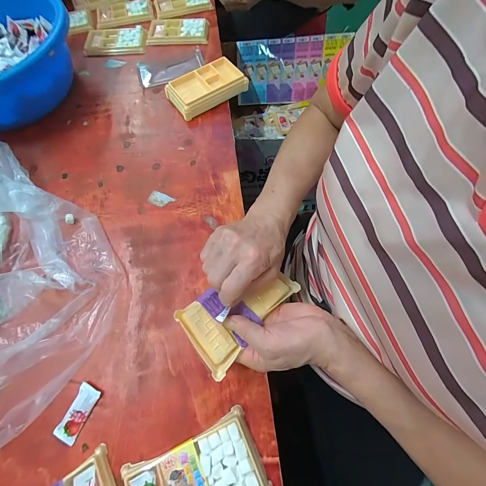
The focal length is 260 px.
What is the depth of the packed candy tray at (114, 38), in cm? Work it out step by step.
Edge pixels: (84, 43), (145, 38)
Actual size ≈ 13.8 cm
Apparent size = sqrt((145 - 84)^2 + (43 - 38)^2) = 61 px
Depth = focal length * actual size / apparent size = 260 * 13.8 / 61 = 58.8 cm
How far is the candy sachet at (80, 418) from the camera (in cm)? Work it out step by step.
Edge pixels: (94, 386), (61, 441)
Actual size ≈ 7.2 cm
Apparent size = sqrt((94 - 61)^2 + (441 - 386)^2) = 64 px
Depth = focal length * actual size / apparent size = 260 * 7.2 / 64 = 29.2 cm
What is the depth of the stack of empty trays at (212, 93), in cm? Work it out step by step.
Edge pixels: (173, 104), (239, 70)
Actual size ≈ 14.3 cm
Apparent size = sqrt((239 - 173)^2 + (104 - 70)^2) = 74 px
Depth = focal length * actual size / apparent size = 260 * 14.3 / 74 = 50.2 cm
